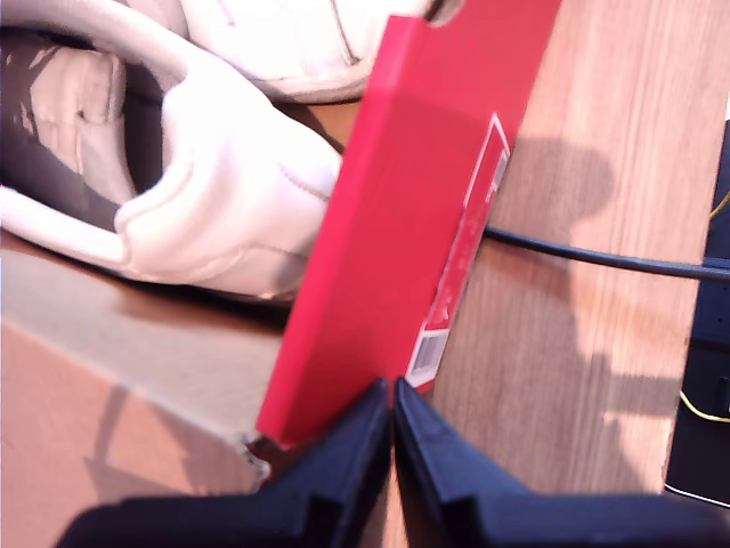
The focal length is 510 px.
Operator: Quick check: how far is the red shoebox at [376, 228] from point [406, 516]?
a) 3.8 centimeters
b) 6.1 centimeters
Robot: b)
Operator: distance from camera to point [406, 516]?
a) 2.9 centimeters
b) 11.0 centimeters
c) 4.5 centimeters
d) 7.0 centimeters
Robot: b)
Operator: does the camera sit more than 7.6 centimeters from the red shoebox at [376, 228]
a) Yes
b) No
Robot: a)
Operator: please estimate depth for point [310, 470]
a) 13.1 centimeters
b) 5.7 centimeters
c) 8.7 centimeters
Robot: c)
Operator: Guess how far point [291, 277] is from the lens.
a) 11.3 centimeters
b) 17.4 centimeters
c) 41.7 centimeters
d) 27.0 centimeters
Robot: b)
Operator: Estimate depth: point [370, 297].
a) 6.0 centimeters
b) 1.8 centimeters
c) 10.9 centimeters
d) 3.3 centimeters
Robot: c)
